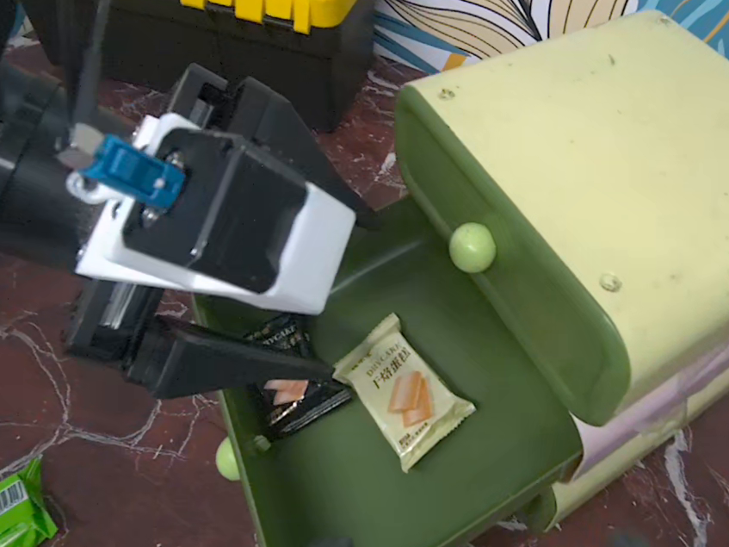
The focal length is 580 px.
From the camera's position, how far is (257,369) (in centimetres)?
24.4

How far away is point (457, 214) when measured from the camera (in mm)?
312

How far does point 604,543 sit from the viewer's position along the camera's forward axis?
0.384 m

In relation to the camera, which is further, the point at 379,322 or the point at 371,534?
the point at 379,322

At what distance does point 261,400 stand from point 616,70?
28.6cm

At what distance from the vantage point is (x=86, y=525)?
0.420 metres

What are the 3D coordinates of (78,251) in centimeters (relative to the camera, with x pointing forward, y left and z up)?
(21.4, 9.1, 0.8)

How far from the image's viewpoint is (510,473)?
339mm

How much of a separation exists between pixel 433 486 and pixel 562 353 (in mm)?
129

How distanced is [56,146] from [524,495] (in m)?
0.252

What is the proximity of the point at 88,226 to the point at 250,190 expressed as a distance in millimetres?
87

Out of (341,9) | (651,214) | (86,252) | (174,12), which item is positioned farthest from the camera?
(174,12)

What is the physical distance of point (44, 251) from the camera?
8.63 inches

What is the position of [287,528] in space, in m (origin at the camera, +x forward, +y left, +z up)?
(0.330, 0.036, -0.124)

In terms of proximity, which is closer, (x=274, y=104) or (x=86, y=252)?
(x=86, y=252)

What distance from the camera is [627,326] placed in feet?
0.718

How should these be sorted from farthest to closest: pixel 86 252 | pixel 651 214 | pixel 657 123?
1. pixel 657 123
2. pixel 651 214
3. pixel 86 252

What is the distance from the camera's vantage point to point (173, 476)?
17.08 inches

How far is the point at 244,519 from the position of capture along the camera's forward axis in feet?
1.358

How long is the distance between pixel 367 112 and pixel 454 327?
0.347 m

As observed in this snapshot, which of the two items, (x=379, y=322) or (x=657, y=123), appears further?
(x=379, y=322)

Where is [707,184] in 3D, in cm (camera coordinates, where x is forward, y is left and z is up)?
(25.7, -16.9, 4.1)

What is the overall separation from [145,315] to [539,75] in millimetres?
228
